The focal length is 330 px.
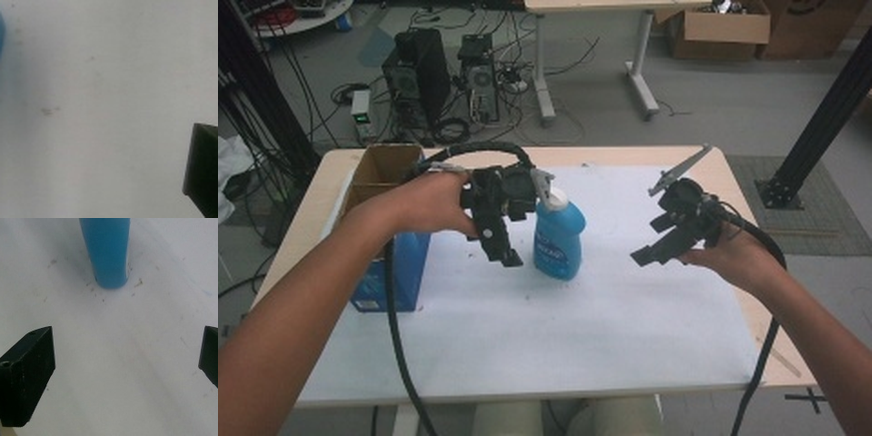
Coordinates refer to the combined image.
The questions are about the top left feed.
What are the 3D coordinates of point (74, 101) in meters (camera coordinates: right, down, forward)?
(-0.031, -0.007, 0.291)

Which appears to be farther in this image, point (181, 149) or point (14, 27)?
point (181, 149)

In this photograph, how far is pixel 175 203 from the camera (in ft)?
1.00

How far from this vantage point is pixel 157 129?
30.2 centimetres

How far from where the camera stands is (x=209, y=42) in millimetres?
306

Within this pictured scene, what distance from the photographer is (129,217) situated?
0.987 ft

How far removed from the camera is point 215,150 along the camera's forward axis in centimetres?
9.5

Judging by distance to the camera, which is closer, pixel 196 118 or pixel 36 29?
pixel 36 29

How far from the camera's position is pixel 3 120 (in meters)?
0.28

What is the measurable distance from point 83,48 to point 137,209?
0.15 metres

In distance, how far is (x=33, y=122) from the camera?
28.6 centimetres

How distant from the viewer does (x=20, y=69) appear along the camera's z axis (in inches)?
11.14

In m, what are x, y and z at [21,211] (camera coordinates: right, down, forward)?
(-0.080, 0.094, 0.286)

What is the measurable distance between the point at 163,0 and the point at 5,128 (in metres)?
0.17

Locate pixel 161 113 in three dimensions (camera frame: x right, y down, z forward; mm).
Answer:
(44, 4, 302)

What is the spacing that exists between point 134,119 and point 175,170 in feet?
0.19

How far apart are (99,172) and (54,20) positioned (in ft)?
0.46

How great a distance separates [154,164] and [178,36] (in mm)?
112

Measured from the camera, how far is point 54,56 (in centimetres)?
28.7

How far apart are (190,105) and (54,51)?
0.416ft

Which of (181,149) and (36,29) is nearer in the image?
(36,29)
